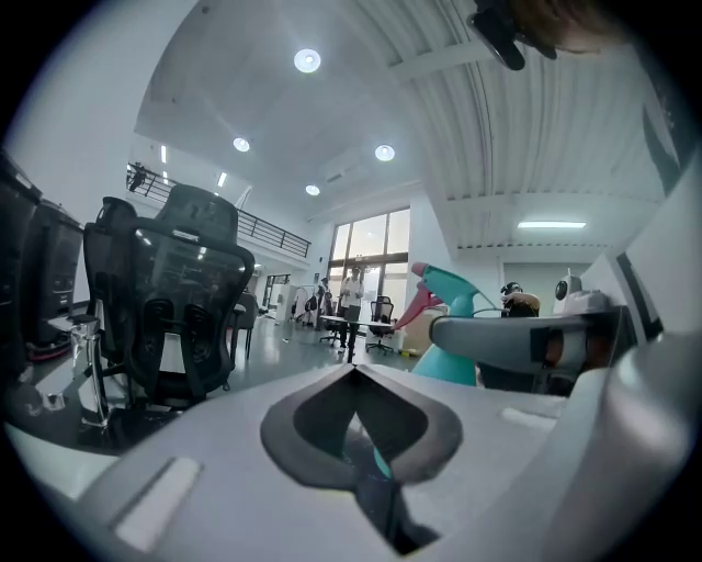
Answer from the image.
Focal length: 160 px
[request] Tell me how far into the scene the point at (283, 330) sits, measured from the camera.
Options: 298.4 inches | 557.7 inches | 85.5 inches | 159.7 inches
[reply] 159.7 inches
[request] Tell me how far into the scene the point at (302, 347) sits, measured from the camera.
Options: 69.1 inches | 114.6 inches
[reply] 114.6 inches
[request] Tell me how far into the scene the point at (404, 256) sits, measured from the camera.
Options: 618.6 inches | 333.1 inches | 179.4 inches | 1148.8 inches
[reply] 179.4 inches
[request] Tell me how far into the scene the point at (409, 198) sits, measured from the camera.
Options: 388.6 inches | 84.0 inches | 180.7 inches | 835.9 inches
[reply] 180.7 inches
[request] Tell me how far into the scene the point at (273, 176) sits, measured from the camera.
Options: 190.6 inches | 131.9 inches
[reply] 190.6 inches
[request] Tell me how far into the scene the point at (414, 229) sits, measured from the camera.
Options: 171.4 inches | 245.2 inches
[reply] 171.4 inches
